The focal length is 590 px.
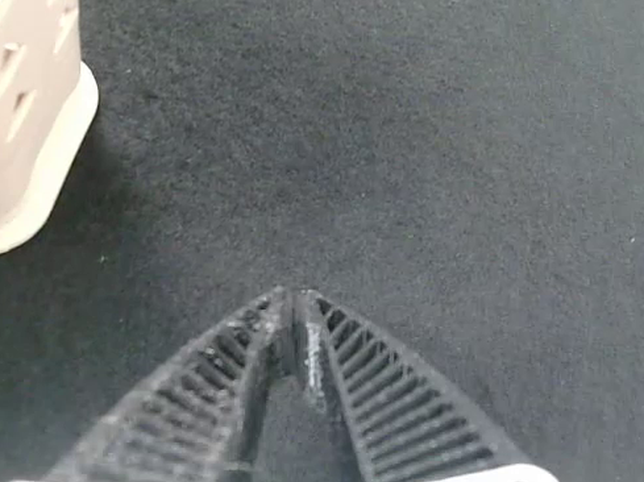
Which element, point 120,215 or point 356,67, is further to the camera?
point 356,67

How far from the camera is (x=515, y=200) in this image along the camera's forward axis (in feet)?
0.735

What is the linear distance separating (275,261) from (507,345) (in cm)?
8.4

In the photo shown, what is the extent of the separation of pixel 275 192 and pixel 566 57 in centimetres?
15.6

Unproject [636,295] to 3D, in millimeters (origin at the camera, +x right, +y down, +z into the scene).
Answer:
(121, 21, 221)

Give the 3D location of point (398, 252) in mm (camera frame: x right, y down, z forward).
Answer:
(26, 4, 203)

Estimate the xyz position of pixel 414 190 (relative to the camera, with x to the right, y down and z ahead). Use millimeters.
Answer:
(34, -19, 215)

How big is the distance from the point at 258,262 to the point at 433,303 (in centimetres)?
6.0

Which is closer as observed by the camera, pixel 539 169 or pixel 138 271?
pixel 138 271

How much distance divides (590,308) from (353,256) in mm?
92

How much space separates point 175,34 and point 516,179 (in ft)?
0.452

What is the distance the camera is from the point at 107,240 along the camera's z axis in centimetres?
18.1

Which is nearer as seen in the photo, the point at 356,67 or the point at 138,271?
the point at 138,271

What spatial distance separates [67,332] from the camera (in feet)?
0.555

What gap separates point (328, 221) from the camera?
201mm

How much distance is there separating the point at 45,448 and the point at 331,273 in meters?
0.092

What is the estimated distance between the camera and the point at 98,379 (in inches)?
6.55

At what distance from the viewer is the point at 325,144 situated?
21.3cm

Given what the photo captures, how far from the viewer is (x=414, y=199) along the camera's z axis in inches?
8.39

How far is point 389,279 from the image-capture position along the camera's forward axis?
19.8 centimetres

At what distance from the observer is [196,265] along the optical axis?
0.185 meters
